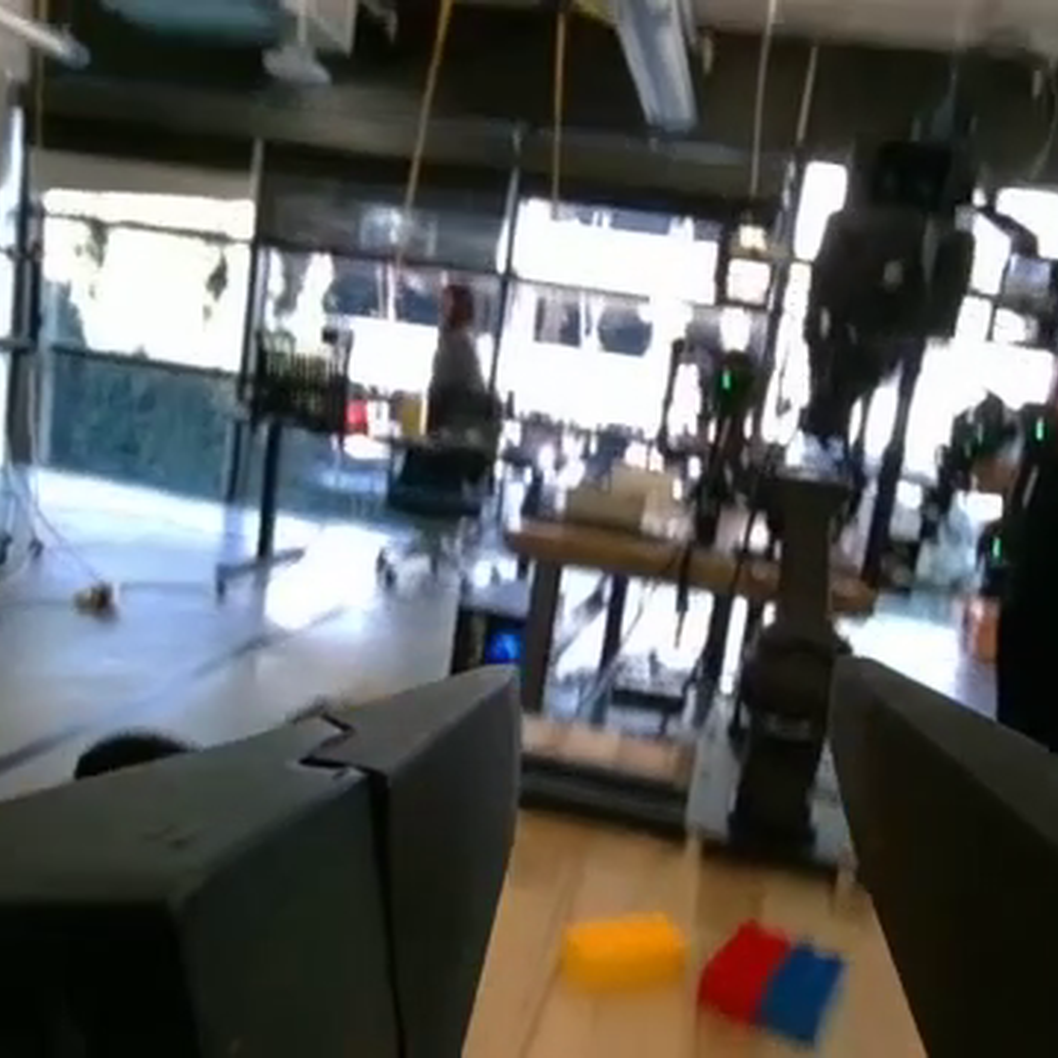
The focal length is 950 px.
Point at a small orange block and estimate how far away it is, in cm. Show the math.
Pixel: (621, 953)
Edges: (564, 960), (686, 945)
Span in pixels = √((686 - 564)² + (960 - 945)²) = 123 px
True span ≈ 6.8 cm
Depth = focal length × true span / span in pixels = 950 × 6.8 / 123 = 52.5 cm
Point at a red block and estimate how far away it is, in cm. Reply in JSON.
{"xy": [739, 971], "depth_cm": 50.4}
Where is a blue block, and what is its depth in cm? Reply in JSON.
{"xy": [803, 985], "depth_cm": 49.7}
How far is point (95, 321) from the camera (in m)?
4.670
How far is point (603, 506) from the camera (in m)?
2.139
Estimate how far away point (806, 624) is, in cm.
65.9
